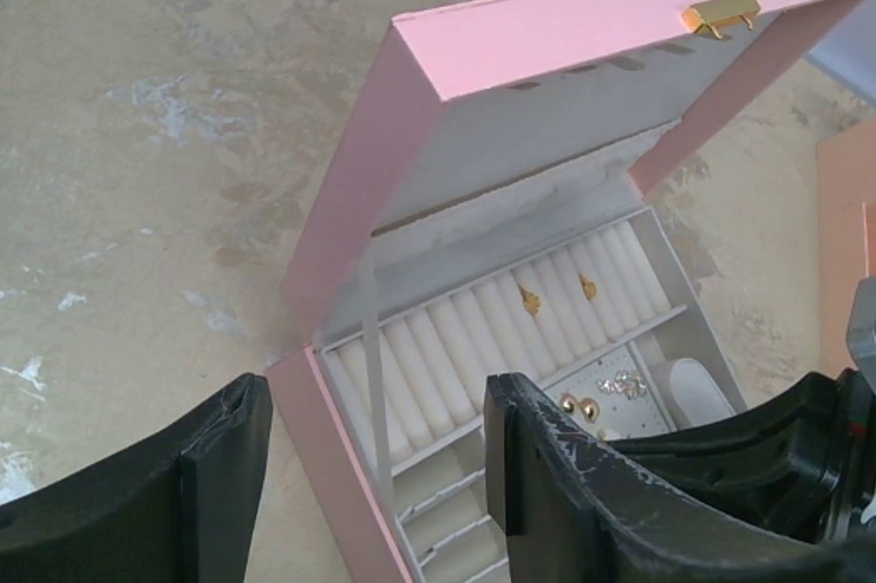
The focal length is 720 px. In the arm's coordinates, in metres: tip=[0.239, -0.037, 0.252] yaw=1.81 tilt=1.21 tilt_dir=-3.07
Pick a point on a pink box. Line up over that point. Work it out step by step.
Pink box: at (558, 67)
Going straight down, the gripper lands at: (202, 466)
Offset right in the picture ≈ 0.045 m
Offset up in the picture ≈ 0.089 m
Picture right, in the arm's axes = (cos(yaw), sin(yaw)) = (cos(1.81), sin(1.81)) = (-0.237, 0.972)
Picture up, in the arm's axes = (-sin(yaw), cos(yaw)) = (-0.972, -0.237)
Move = offset right × picture right + offset up × picture up = 0.045 × (-0.237, 0.972) + 0.089 × (-0.972, -0.237) = (-0.097, 0.023) m
Target = tip + move = (0.239, -0.037) + (-0.097, 0.023) = (0.142, -0.014) m
Length of the move = √((-0.097)² + 0.023²) = 0.100 m
Lined up before the move (within 0.02 m)? 0.100 ≥ 0.02, so no
